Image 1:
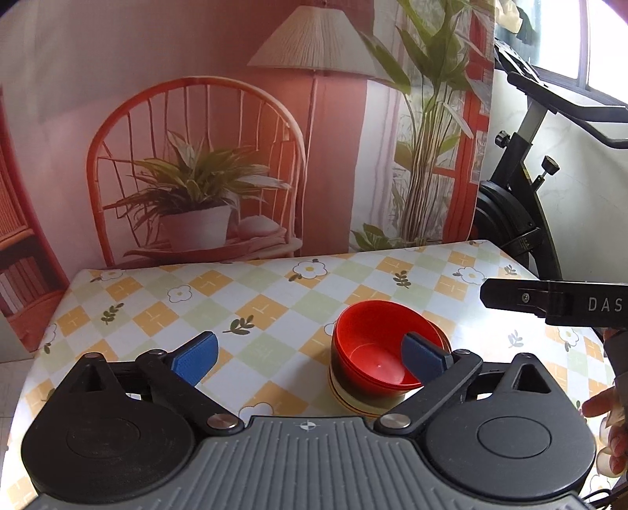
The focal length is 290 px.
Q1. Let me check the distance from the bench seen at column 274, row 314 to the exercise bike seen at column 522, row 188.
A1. Approximately 783 mm

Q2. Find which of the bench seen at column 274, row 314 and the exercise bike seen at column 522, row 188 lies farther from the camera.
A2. The exercise bike

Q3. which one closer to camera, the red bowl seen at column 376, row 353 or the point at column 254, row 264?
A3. The red bowl seen at column 376, row 353

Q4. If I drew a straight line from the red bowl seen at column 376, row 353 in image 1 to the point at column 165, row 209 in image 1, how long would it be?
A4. Approximately 448 mm

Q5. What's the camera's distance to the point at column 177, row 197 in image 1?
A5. Approximately 502 mm

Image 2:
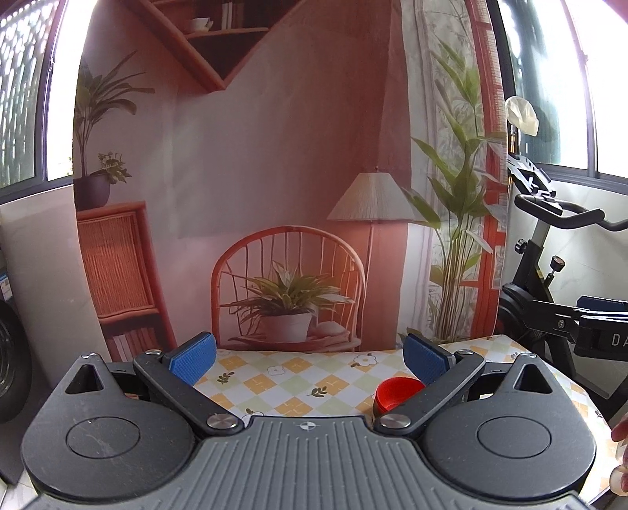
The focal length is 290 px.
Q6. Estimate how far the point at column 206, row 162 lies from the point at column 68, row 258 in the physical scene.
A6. Approximately 820 mm

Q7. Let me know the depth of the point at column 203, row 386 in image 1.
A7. Approximately 314 mm

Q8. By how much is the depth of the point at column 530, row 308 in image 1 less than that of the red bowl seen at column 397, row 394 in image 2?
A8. 374 mm

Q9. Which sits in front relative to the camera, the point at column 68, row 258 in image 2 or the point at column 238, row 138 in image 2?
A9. The point at column 238, row 138 in image 2

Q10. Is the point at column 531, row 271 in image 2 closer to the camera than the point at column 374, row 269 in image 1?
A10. No

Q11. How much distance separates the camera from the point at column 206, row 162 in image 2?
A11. Approximately 617 mm

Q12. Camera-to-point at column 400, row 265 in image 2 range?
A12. Approximately 808 mm

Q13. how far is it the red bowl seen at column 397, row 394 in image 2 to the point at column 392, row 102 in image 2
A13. Approximately 688 mm

